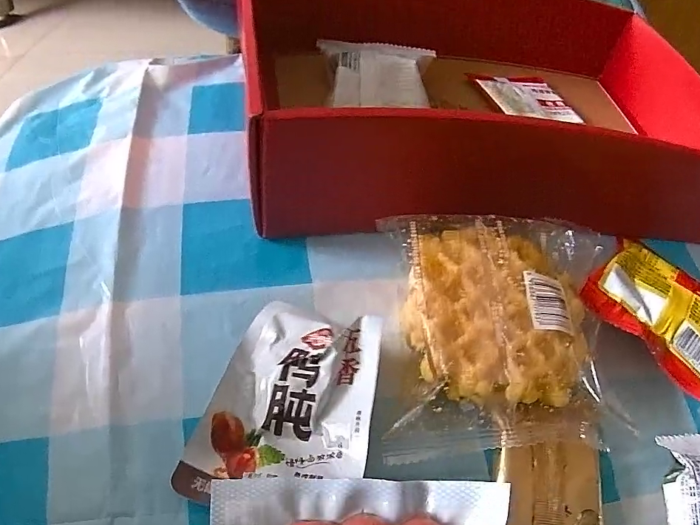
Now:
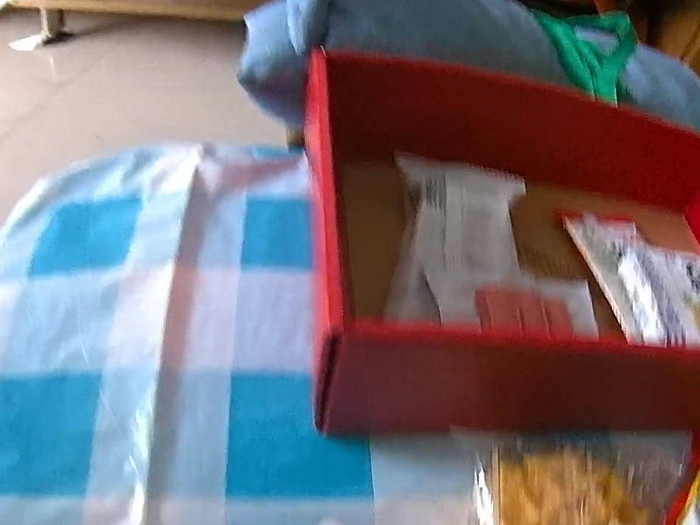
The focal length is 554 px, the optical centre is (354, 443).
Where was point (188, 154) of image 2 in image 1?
[139, 64]
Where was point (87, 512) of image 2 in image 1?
[61, 325]
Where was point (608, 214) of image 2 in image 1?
[519, 77]
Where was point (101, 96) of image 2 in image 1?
[55, 63]
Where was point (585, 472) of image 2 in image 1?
[499, 235]
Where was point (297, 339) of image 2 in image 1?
[239, 174]
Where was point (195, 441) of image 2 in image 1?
[154, 255]
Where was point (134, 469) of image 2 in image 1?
[101, 286]
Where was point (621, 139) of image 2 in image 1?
[523, 11]
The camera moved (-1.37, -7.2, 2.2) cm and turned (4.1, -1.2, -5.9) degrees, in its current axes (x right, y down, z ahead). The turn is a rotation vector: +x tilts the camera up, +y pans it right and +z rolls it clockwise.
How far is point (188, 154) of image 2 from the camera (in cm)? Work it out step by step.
Match in image 1: (139, 64)
Lens distortion: too large to triangulate
Depth by eye ~ 26.6 cm
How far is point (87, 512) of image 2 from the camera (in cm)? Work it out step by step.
Match in image 1: (61, 325)
Lens distortion: too large to triangulate
Depth by eye ~ 18.7 cm
